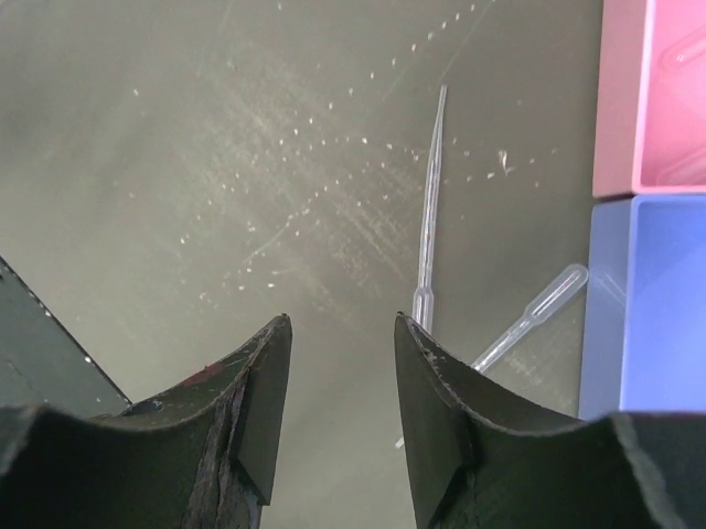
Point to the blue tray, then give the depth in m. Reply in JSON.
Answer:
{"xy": [651, 332], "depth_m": 0.223}

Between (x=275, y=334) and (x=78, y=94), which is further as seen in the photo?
(x=78, y=94)

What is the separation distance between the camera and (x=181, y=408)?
7.5 cm

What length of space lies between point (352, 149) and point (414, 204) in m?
0.051

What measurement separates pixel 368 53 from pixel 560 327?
193mm

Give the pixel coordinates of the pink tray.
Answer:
(651,110)

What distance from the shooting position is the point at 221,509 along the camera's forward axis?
6.9 centimetres

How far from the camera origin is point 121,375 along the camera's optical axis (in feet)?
1.110

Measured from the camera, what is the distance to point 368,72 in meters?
0.256

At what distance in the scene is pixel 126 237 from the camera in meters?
0.322

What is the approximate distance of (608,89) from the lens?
20.1 centimetres

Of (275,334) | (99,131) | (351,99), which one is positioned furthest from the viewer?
(99,131)

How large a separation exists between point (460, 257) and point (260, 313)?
0.138 m

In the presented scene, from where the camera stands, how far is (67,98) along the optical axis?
32.4 centimetres

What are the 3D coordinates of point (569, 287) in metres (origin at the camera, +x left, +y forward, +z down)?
(-0.118, 0.234, 0.010)

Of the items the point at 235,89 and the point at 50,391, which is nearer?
the point at 235,89

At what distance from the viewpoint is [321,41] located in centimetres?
26.2

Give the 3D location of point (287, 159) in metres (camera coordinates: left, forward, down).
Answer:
(0.042, 0.277, -0.070)

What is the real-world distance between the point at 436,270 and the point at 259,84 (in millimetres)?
164
